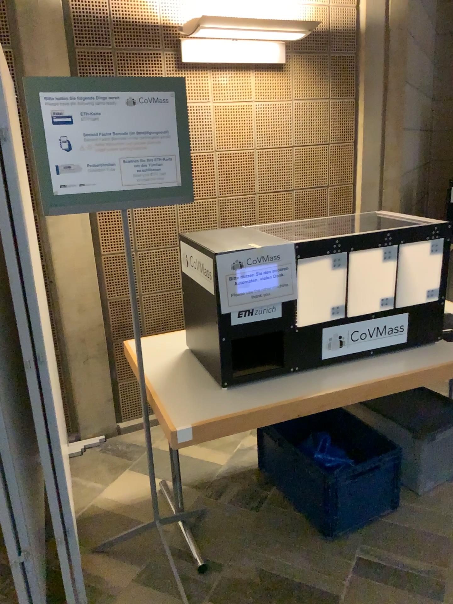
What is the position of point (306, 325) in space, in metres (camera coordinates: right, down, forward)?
(0.31, 0.11, 1.90)

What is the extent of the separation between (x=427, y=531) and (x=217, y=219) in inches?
74.0

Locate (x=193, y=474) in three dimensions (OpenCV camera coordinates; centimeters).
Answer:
(-16, 90, 253)

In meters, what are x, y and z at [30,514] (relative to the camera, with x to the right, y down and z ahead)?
(-0.61, 0.69, 1.59)

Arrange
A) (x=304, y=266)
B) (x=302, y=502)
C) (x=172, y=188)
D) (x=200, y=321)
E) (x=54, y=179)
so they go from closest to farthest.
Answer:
1. (x=54, y=179)
2. (x=172, y=188)
3. (x=304, y=266)
4. (x=200, y=321)
5. (x=302, y=502)

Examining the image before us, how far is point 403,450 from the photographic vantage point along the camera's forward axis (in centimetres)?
232

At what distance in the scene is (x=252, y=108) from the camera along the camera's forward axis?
9.32 ft

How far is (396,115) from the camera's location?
10.5 ft

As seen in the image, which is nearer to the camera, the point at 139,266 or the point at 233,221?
the point at 139,266

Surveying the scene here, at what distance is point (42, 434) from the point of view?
4.88ft

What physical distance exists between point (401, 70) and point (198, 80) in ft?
4.43

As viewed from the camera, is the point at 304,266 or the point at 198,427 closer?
the point at 198,427

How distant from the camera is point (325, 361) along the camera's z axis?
199cm

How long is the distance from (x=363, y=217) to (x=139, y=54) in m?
1.55

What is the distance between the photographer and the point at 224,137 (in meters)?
2.82

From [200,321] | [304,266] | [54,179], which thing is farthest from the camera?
[200,321]

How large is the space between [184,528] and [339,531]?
2.16ft

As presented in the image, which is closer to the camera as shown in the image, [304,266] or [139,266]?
[304,266]

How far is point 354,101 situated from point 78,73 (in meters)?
1.64

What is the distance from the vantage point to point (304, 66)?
2906mm

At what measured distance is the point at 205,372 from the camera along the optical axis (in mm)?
1987

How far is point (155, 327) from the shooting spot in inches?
114

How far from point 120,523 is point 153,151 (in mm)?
1617
